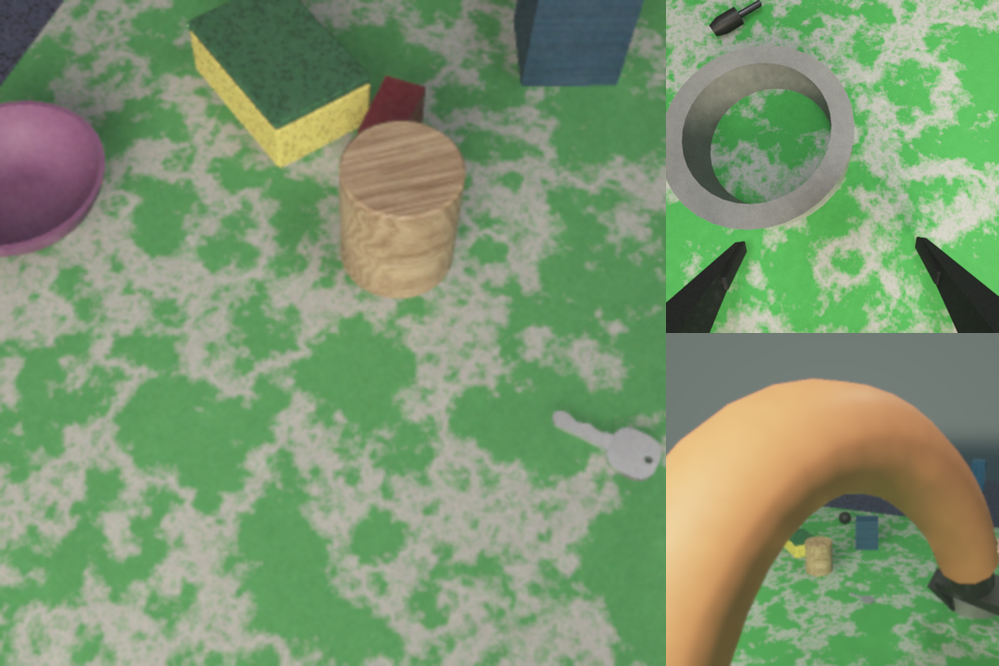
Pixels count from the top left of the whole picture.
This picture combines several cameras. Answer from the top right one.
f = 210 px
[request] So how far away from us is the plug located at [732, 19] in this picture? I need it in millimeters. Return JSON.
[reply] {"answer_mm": 142}
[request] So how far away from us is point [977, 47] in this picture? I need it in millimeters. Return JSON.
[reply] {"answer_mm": 139}
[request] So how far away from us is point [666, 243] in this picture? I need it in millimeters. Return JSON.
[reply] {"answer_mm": 118}
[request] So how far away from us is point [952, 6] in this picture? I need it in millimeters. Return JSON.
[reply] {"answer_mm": 148}
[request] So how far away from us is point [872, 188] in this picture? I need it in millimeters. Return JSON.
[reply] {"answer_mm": 121}
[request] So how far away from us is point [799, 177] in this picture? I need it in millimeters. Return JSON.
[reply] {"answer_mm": 124}
